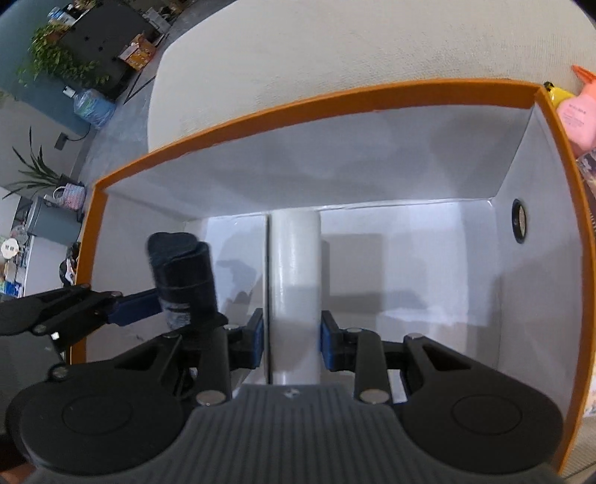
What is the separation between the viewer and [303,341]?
12.3 centimetres

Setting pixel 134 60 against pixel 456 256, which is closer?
pixel 456 256

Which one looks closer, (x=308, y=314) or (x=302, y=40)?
(x=308, y=314)

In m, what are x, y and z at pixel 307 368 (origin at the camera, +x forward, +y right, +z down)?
(0.121, 0.006, 0.054)

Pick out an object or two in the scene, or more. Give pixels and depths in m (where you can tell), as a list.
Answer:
- slim white box (294,283): 0.128 m
- orange-rimmed box (299,104)
- bottle (183,275)

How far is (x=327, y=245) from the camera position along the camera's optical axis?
0.698 ft

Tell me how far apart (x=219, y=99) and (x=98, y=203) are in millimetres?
153

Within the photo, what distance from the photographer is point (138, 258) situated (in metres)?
0.243

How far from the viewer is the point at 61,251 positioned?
161.0 cm

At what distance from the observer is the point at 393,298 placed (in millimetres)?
186

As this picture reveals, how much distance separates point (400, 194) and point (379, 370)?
0.474ft

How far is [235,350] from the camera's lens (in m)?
0.093

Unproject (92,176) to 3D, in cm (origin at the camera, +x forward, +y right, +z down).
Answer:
(173.0, -159.9, -59.0)

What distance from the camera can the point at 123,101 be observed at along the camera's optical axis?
191.0 centimetres

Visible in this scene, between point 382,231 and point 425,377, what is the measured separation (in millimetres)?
147

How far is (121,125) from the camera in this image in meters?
1.702

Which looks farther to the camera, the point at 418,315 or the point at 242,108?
the point at 242,108

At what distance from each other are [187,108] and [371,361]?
0.988ft
